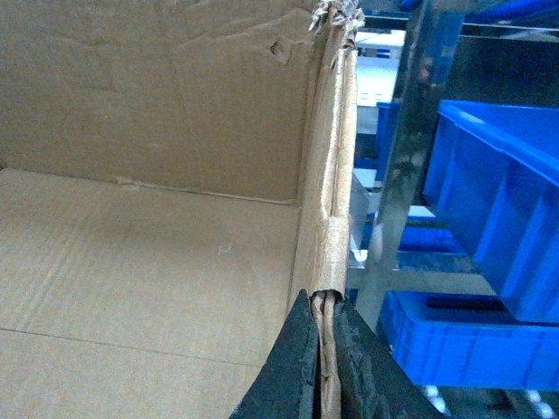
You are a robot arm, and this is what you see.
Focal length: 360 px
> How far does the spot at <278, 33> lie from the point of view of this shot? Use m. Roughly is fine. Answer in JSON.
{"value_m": 0.21}
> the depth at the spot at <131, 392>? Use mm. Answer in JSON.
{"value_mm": 238}
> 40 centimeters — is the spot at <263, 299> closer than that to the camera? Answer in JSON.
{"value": true}
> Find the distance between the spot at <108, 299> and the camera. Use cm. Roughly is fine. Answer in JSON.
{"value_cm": 28}
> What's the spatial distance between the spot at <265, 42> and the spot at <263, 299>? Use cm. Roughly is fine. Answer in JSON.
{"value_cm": 18}
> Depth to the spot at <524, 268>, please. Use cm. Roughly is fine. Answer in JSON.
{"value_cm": 37}
